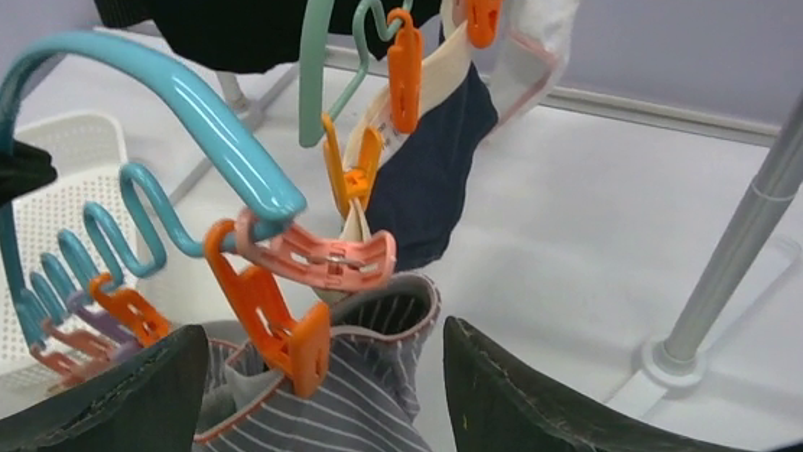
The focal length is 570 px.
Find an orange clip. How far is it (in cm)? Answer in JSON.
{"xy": [124, 305], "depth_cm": 25.0}
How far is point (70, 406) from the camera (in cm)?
9.1
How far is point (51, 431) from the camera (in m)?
0.080
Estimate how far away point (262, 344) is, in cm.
15.1
